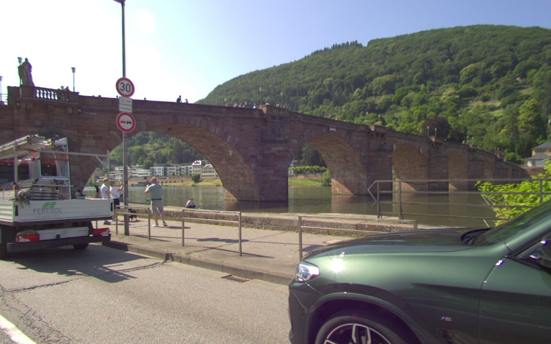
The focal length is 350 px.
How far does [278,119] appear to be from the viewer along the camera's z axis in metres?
49.9

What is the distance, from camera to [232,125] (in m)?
44.2

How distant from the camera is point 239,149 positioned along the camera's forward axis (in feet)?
147

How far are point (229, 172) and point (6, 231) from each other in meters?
42.5

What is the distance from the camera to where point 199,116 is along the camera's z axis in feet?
133

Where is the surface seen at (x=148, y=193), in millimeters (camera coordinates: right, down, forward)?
(-4436, 714, 12018)

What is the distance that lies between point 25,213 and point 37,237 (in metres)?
0.80

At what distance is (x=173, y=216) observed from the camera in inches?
544

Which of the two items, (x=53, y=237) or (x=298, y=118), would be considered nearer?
(x=53, y=237)

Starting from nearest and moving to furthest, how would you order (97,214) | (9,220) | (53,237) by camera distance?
(9,220), (53,237), (97,214)

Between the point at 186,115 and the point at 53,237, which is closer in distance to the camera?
the point at 53,237

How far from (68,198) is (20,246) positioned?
1.43 metres

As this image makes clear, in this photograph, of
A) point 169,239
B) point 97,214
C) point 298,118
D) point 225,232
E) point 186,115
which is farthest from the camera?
point 298,118

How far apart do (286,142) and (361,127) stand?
23388 millimetres

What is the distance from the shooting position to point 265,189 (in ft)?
155

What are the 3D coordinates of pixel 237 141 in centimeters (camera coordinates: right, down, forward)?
(-494, -378, 4461)

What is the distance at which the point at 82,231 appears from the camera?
7.51 m

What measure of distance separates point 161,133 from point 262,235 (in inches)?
1501

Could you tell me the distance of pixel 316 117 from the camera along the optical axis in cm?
5632

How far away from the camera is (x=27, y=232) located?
24.4 feet

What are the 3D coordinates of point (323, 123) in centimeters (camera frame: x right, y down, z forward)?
(769, -759, 5777)

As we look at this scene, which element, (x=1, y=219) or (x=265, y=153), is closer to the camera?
(x=1, y=219)

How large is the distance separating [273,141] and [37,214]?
41.2 m
